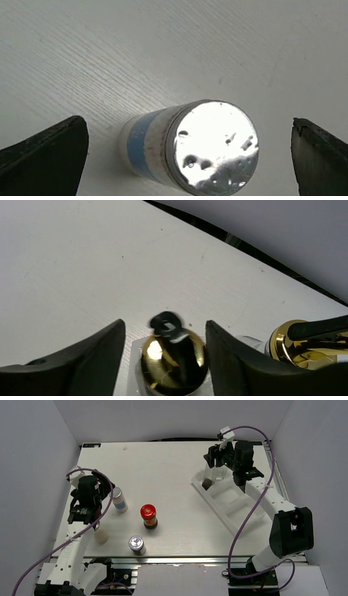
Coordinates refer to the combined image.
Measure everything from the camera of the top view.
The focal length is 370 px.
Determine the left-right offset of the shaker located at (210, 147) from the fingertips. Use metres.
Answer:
Right by 0.011 metres.
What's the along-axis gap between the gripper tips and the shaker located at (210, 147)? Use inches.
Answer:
Roughly 1.0 inches.
